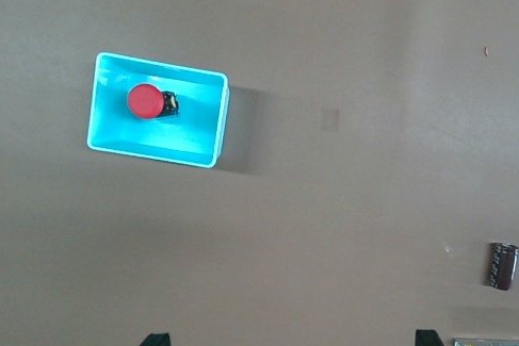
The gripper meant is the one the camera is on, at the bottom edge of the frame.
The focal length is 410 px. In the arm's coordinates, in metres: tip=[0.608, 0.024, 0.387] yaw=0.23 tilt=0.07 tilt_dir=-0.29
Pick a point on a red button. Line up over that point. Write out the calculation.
Red button: at (143, 101)
Spot straight below the gripper: (296, 195)
Error right in the image ≈ -0.168 m
Error up in the image ≈ 0.121 m
Image right, in the arm's axes = (cos(yaw), sin(yaw)) = (cos(0.23), sin(0.23)) = (0.974, 0.228)
Image up, in the arm's axes = (-sin(yaw), cos(yaw)) = (-0.228, 0.974)
Move = error right × image right + error up × image up = -0.168 × (0.974, 0.228) + 0.121 × (-0.228, 0.974) = (-0.191, 0.080) m
Goal = tip + move = (0.608, 0.024) + (-0.191, 0.080) = (0.417, 0.104) m
Distance to move = √((-0.191)² + 0.080²) = 0.207 m
Already lined up (within 0.02 m)? 0.207 ≥ 0.02, so no
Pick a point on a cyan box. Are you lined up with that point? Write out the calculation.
Cyan box: at (155, 144)
Spot straight below the gripper: (296, 195)
Error right in the image ≈ -0.184 m
Error up in the image ≈ 0.072 m
Image right, in the arm's axes = (cos(yaw), sin(yaw)) = (cos(0.23), sin(0.23)) = (0.974, 0.228)
Image up, in the arm's axes = (-sin(yaw), cos(yaw)) = (-0.228, 0.974)
Move = error right × image right + error up × image up = -0.184 × (0.974, 0.228) + 0.072 × (-0.228, 0.974) = (-0.196, 0.028) m
Goal = tip + move = (0.608, 0.024) + (-0.196, 0.028) = (0.412, 0.052) m
Distance to move = √((-0.196)² + 0.028²) = 0.198 m
Lined up (within 0.02 m)? 0.198 ≥ 0.02, so no
